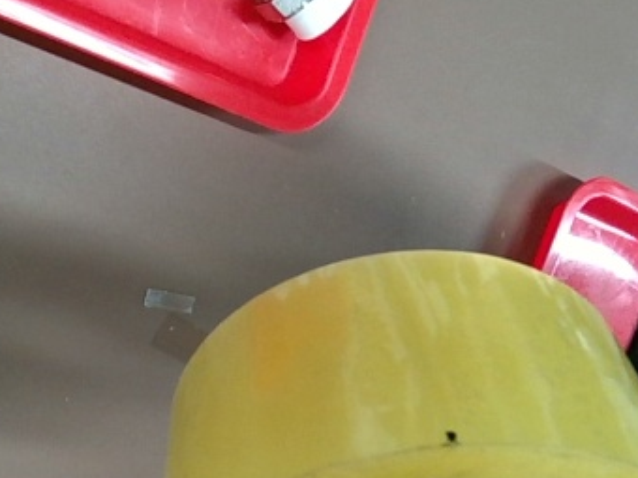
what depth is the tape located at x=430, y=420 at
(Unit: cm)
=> 11.0cm
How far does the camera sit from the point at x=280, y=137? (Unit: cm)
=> 44.6cm
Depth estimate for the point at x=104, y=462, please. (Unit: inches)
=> 16.9in
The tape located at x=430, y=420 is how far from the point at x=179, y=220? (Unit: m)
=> 0.330m
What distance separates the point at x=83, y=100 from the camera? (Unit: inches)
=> 14.9in
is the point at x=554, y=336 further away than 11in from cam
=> no
